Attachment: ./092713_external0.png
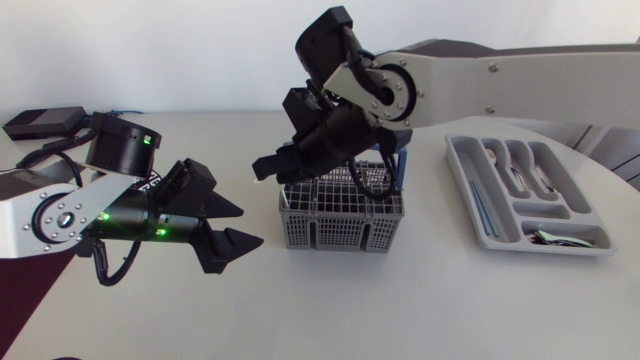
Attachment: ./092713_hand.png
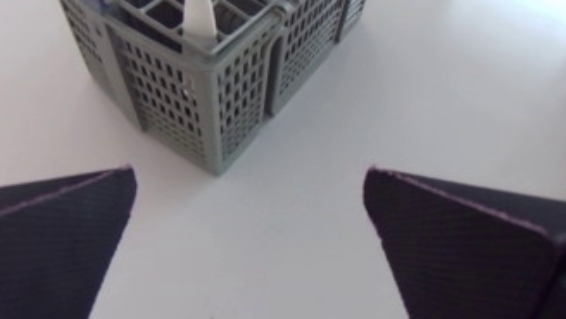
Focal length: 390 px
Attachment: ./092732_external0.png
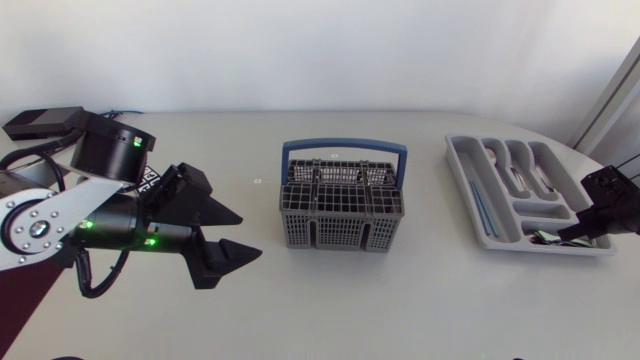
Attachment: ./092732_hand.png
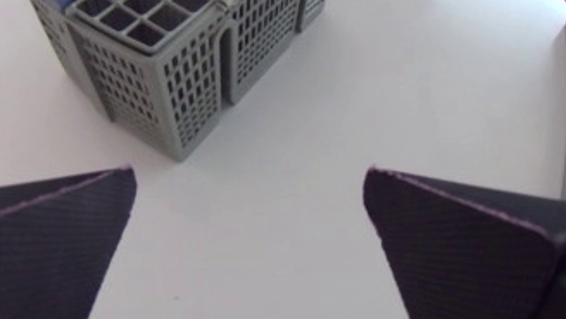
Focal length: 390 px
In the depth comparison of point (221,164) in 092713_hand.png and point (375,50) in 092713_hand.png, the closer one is point (221,164) in 092713_hand.png.
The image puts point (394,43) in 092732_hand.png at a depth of 35cm.
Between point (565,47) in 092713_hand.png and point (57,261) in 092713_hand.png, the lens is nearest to point (57,261) in 092713_hand.png.
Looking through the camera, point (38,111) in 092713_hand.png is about 27cm away.
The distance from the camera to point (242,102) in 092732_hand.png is 30cm.
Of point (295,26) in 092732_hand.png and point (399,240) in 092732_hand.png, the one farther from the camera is point (295,26) in 092732_hand.png.
